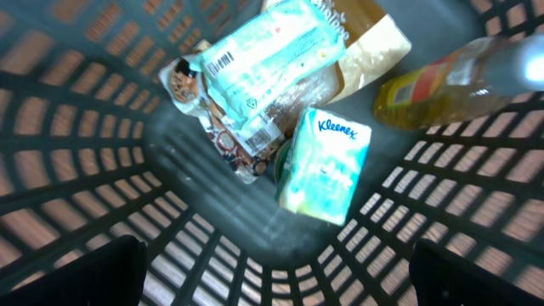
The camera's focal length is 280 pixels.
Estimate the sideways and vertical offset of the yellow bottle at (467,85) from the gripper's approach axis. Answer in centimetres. right 12.7 centimetres / up 3.4 centimetres
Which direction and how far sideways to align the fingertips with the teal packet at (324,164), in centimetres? right 3.7 centimetres
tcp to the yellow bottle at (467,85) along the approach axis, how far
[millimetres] 108 millimetres
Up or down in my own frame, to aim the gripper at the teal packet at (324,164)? down
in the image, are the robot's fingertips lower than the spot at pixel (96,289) no
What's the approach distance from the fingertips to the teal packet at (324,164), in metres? 0.101 metres
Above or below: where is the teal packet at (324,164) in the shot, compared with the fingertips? above
